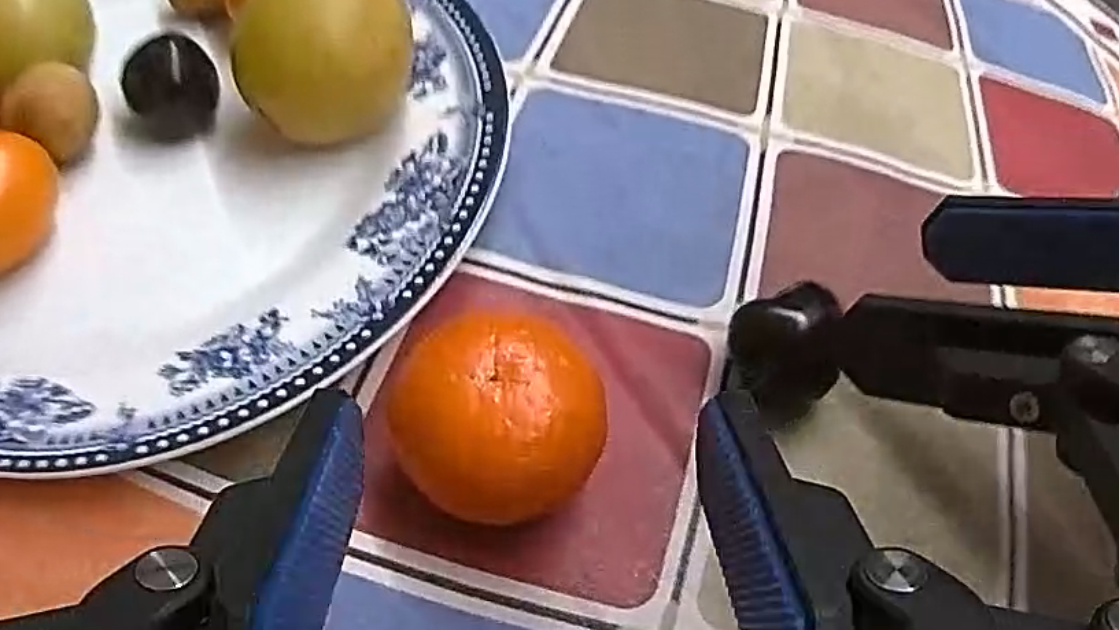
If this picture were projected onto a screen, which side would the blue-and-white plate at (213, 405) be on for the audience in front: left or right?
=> left
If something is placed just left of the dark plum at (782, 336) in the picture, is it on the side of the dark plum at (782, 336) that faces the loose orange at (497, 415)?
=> yes
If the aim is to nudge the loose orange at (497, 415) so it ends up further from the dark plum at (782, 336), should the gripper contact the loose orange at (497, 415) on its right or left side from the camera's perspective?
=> right
